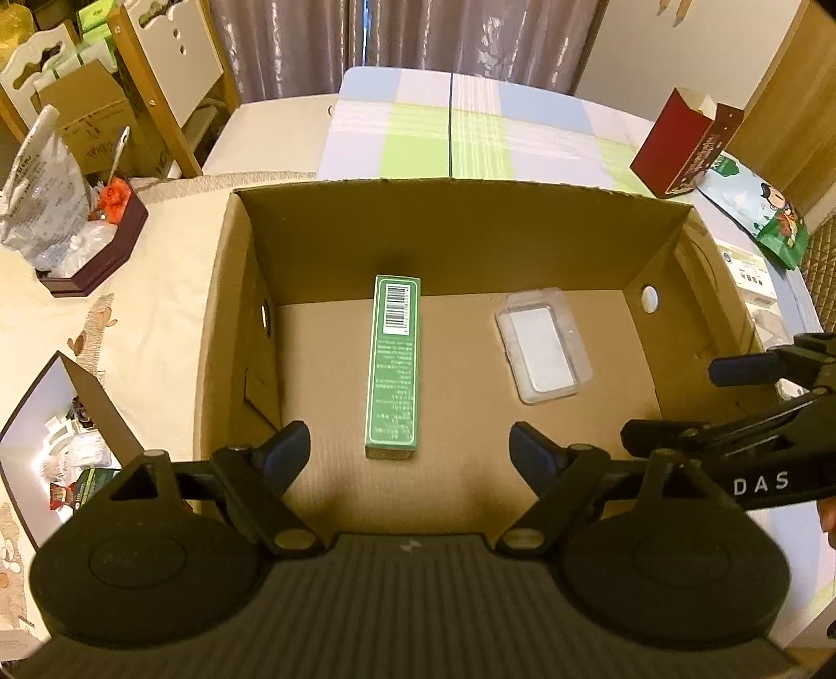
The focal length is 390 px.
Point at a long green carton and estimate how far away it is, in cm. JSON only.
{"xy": [393, 366], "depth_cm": 23.1}
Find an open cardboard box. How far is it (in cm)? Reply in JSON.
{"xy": [471, 230], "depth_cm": 25.2}
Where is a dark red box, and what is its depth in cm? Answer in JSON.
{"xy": [685, 147], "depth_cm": 34.5}
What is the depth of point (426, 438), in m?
0.268
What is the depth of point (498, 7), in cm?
96.0
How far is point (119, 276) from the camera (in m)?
0.603
